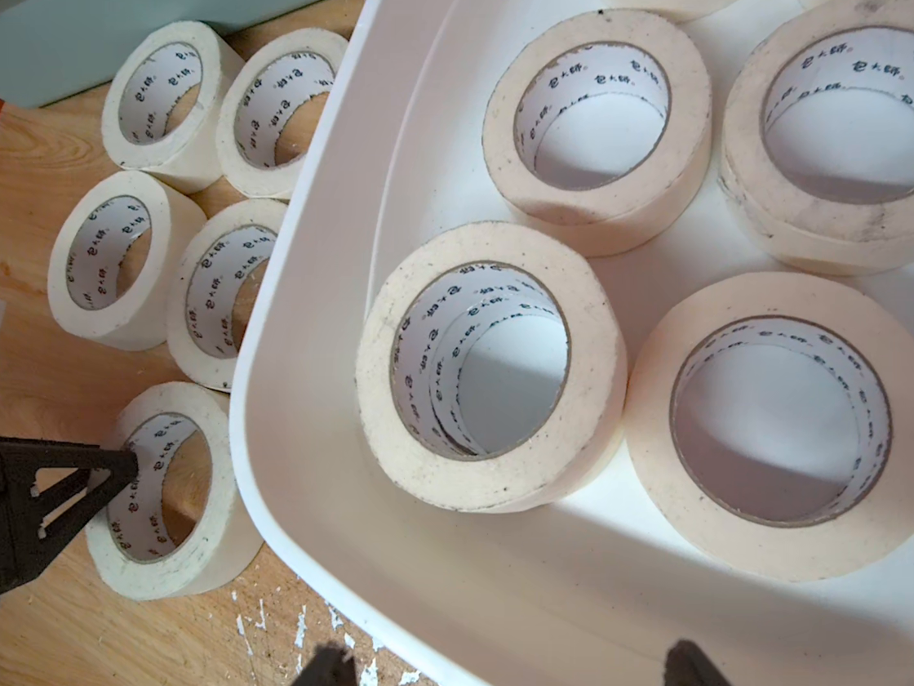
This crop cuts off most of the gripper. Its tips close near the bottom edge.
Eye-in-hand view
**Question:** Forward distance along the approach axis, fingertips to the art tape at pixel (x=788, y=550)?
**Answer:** 6.4cm

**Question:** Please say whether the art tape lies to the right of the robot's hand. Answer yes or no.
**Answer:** yes

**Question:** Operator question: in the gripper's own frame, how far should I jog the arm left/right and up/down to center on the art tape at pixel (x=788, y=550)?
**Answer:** right by 8.5cm and down by 3.4cm

